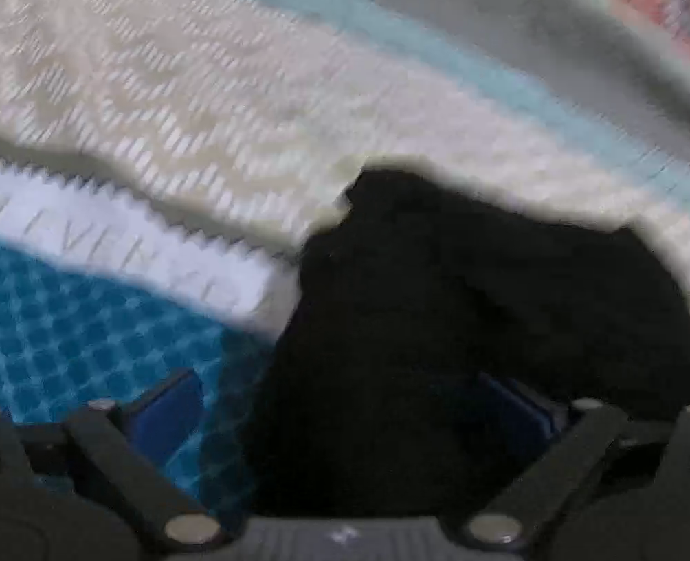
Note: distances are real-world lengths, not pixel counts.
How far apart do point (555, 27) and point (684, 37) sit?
0.518 metres

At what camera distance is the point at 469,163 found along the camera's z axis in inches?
13.26

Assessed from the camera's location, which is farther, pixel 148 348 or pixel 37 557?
pixel 148 348

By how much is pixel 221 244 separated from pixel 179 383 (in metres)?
0.104

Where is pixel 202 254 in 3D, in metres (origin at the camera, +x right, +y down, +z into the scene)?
(-0.059, -0.011, 0.207)

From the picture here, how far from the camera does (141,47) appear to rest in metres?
0.289

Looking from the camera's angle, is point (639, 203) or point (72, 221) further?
point (639, 203)

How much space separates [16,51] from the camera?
0.247 meters

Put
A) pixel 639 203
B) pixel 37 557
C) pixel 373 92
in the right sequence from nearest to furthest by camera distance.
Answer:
pixel 37 557
pixel 373 92
pixel 639 203

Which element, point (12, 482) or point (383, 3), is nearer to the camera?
point (12, 482)

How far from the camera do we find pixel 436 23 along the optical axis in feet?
1.634

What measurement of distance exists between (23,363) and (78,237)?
6.0 cm

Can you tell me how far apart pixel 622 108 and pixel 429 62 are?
32.2cm

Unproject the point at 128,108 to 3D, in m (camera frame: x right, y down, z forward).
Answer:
(-0.116, -0.091, 0.246)

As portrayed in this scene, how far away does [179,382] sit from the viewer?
4.71 inches

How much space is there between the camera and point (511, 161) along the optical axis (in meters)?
0.369

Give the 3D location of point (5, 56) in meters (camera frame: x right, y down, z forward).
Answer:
(-0.209, -0.135, 0.243)

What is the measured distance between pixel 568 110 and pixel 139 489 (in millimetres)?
559

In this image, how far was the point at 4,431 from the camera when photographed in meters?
0.081

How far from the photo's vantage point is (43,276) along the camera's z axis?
173 mm

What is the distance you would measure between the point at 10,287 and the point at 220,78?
18.8cm

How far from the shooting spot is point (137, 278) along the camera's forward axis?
0.613ft

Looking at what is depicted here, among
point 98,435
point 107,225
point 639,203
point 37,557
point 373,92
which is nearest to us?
point 37,557
